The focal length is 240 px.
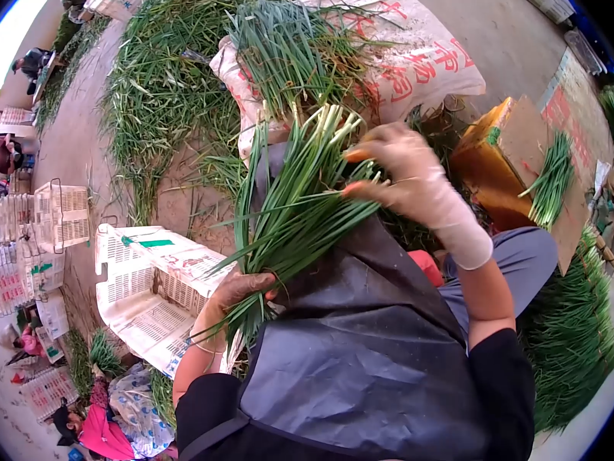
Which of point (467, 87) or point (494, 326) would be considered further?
point (467, 87)

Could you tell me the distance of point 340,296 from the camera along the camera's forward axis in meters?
0.327

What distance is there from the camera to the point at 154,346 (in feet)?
2.415

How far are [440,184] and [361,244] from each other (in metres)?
0.181

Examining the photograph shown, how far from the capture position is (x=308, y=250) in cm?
34.2

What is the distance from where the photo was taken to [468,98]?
0.649m

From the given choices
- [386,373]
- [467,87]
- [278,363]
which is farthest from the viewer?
[467,87]

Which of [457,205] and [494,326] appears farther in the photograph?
[494,326]

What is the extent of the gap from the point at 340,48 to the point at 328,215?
392mm

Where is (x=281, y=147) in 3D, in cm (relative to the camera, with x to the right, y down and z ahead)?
(-4.1, -13.3, 36.1)

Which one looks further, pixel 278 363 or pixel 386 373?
pixel 278 363

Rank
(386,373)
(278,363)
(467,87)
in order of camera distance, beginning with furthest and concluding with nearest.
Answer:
(467,87)
(278,363)
(386,373)

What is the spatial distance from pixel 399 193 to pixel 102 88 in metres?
2.116

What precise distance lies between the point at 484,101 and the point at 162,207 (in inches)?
60.28

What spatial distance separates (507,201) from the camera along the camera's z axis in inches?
20.90

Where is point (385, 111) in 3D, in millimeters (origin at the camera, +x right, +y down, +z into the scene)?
(197, -292, 507)

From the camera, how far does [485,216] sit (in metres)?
0.706

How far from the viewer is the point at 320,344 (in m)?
0.254

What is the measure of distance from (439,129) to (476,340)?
74.6 centimetres

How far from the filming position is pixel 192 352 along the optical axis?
33.9 centimetres

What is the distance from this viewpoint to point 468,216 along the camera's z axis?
0.222m

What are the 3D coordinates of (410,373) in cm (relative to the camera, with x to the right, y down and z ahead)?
(10.9, 14.5, 19.3)

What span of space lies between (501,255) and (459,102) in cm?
63.1
